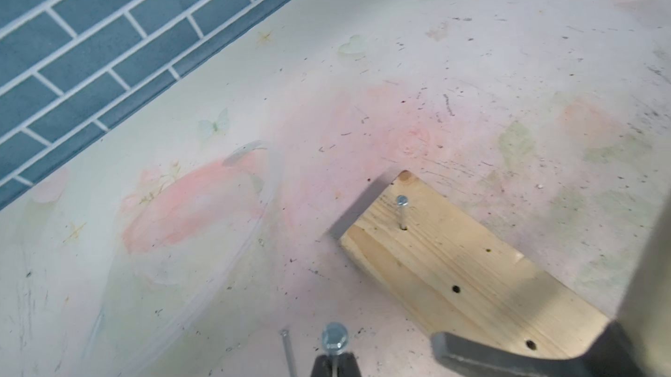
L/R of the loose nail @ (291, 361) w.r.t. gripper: Left
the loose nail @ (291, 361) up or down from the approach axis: Down
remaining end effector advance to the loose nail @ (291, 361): 3.8 inches
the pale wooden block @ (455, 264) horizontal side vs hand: Right
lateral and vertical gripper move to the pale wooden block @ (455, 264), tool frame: 3.2 inches to the right, 2.2 inches down
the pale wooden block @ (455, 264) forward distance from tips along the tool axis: 4.1 inches
